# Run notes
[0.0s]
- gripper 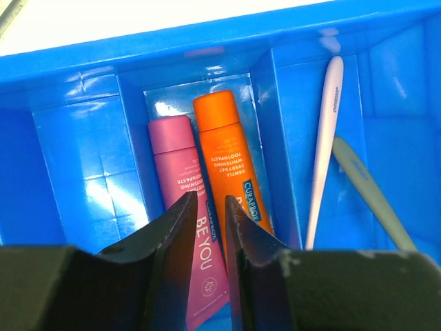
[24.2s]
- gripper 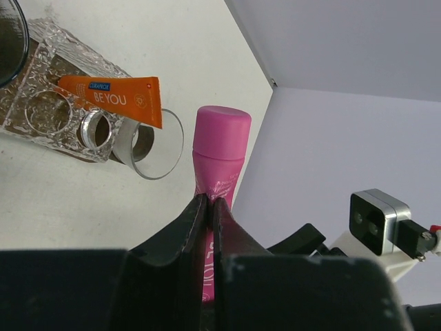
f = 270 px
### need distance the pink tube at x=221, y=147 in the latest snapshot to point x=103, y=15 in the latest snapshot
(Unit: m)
0.334 m.

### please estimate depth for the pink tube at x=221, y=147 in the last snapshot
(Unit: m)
0.133 m.

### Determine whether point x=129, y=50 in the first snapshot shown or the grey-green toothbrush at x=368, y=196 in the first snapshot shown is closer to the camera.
Point x=129, y=50 in the first snapshot shown.

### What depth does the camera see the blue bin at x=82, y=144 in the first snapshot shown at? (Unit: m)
0.204 m.

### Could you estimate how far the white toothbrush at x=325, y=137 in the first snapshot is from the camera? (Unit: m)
0.207 m.

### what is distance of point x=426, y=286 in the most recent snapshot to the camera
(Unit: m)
0.572 m.

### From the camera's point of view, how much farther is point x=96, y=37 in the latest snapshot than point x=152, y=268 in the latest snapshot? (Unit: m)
0.313 m.

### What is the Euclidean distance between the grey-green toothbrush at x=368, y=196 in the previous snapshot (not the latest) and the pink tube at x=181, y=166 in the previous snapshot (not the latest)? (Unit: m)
0.133 m.

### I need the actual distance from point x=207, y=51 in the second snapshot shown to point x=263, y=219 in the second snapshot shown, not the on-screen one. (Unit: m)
0.487 m.

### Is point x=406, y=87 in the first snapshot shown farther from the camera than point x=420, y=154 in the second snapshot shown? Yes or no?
No.

